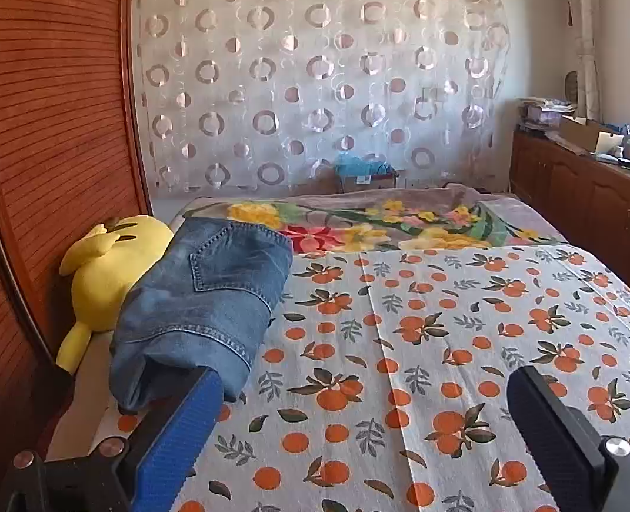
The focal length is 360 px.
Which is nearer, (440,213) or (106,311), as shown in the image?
(106,311)

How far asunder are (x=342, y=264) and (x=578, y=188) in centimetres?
161.3

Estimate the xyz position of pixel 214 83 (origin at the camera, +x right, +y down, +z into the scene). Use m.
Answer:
(-0.581, -0.951, 1.822)

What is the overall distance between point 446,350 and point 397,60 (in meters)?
1.899

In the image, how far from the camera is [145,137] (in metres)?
1.941

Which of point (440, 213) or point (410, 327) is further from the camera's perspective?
point (440, 213)

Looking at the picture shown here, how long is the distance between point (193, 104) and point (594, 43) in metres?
2.357

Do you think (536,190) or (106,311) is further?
(536,190)

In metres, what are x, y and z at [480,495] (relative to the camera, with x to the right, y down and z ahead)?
(0.107, 0.163, 0.190)

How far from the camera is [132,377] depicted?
0.220m

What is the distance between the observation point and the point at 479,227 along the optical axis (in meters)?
1.174

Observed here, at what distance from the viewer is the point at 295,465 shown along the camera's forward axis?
22.9 cm

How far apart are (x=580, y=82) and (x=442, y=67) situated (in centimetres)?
85.5

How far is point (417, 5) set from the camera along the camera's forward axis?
5.346 ft

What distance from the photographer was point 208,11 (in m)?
1.623

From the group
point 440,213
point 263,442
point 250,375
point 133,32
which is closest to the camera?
point 263,442

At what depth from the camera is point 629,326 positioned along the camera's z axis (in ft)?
1.060

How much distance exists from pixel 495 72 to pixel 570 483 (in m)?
2.308

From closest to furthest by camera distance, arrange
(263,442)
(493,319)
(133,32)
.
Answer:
(263,442) → (493,319) → (133,32)

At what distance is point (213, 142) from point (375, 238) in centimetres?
129.2

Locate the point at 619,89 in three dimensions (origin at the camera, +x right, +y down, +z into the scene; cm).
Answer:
(166.0, -99.1, 136.8)

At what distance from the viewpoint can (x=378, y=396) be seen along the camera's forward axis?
286 millimetres

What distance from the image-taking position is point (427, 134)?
1979 mm
